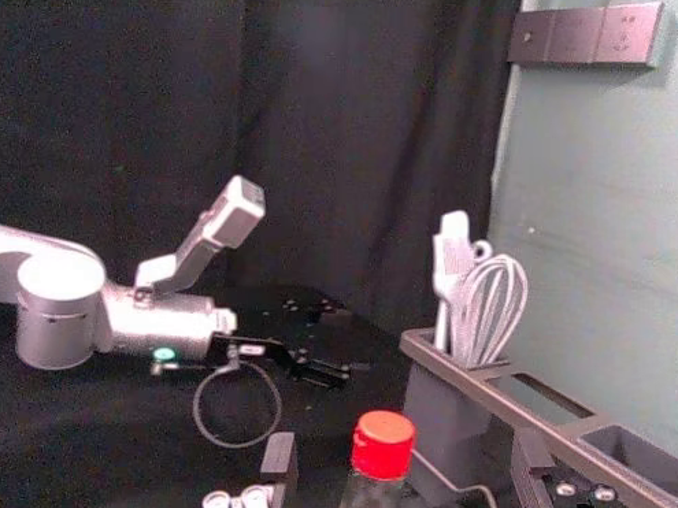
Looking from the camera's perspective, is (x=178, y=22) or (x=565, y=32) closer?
(x=178, y=22)

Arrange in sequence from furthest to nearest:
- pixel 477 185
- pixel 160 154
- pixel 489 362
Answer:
pixel 477 185 → pixel 160 154 → pixel 489 362

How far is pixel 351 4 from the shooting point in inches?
34.30

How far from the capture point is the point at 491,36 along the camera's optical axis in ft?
3.125

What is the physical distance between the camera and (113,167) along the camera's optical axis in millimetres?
814

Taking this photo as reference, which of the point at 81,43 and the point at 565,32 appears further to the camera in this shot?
the point at 565,32

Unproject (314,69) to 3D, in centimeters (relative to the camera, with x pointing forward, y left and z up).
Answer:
(88.7, 4.0, 30.5)

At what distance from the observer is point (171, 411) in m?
0.555

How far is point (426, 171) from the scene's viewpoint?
1.012 m

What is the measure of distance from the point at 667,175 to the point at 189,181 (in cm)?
73.4

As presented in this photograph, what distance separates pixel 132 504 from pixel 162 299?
0.162m

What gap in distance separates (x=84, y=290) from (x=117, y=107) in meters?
0.448

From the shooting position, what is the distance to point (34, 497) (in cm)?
42.7

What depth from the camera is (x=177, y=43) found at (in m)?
0.789

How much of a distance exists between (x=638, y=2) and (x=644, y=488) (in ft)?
2.632

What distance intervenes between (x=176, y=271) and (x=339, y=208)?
0.580 meters

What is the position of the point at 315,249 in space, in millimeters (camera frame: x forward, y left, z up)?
(1014, 42, 8)

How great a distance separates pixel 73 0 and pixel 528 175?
773 mm

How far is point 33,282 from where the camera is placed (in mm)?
417

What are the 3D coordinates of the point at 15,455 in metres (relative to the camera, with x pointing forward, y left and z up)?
(0.467, 0.272, -0.170)

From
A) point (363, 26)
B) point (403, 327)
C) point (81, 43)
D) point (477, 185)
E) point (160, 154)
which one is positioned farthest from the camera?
point (403, 327)

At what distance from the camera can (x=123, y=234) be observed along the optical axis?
0.853 meters
